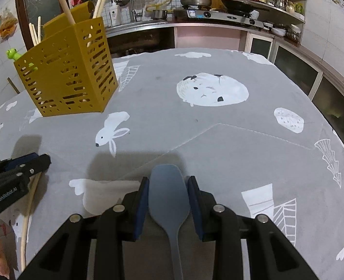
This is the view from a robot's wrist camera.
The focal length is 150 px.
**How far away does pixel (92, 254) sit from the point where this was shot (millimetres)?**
About 81 mm from the camera.

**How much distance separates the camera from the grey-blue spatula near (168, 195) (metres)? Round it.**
Roughly 0.11 m.

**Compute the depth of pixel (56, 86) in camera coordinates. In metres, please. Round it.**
Close to 0.16 m.

